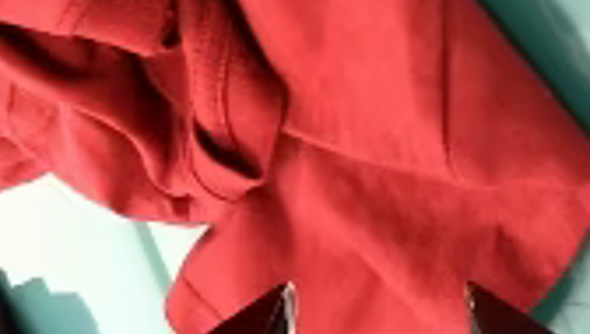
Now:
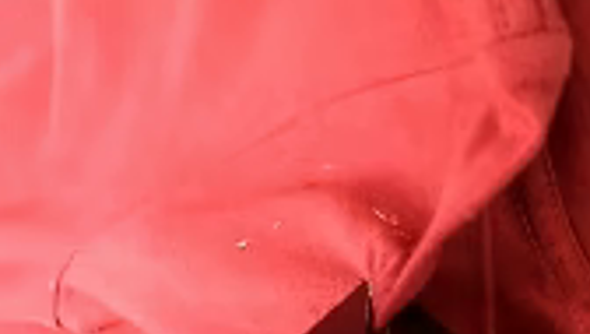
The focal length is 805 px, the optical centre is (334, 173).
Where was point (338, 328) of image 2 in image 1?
on the gripper
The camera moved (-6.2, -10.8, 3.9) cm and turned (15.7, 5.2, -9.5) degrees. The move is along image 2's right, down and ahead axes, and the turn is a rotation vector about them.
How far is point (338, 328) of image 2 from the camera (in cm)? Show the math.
Same point in image 1: it moves with the camera, so can't triangulate
Depth by eye ≈ 14.0 cm
